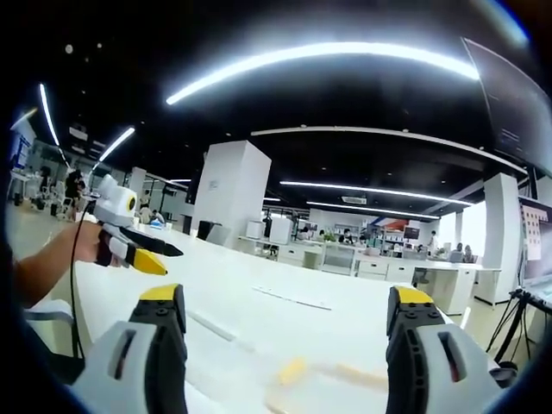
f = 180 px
When the point at column 333, row 73 and the point at column 345, row 257 are compared by camera distance, the farther is the point at column 345, row 257.
The distance from the camera to the point at column 276, row 160 comes out to 14.5 feet.
The point at column 306, row 116 appears at a camera distance of 8.5 feet.
The depth of the point at column 214, row 230 is 6.9 feet.
The distance from the camera to the point at column 307, row 94 comes out to 6.9 feet.
The straight-line distance between the point at column 214, row 230 and the point at column 333, row 73 is 7.9 feet.
The point at column 433, row 227 appears at a camera distance of 15.8 feet.
The real-world distance between the point at column 433, row 227 and the point at column 307, row 94 is approximately 19.7 feet.
